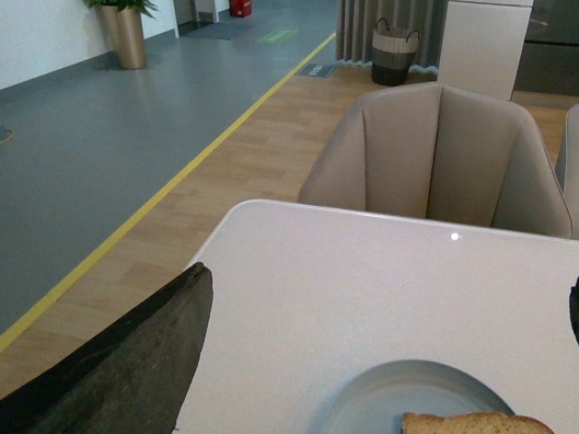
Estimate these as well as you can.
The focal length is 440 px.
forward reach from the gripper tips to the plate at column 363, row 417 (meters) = 0.181
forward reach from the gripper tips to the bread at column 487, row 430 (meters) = 0.158
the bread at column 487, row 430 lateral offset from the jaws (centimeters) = 11.8 right
